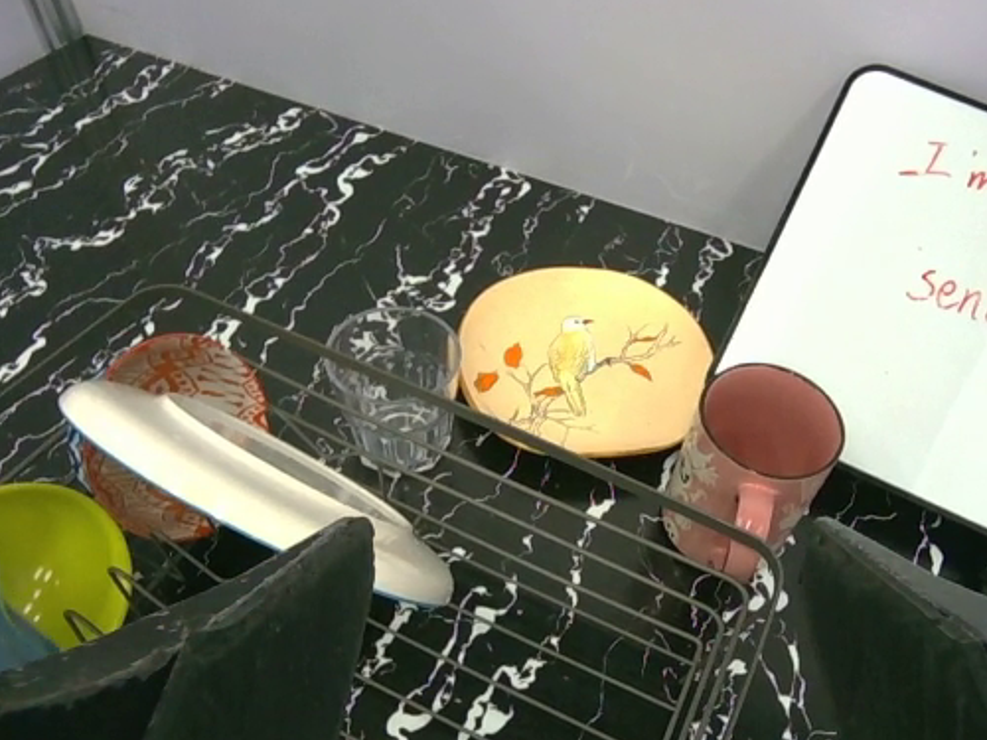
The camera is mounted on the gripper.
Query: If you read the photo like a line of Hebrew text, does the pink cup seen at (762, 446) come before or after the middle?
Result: before
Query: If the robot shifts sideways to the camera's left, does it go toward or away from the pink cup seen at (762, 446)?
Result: away from
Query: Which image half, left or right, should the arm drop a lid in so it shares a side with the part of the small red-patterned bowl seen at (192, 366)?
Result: left
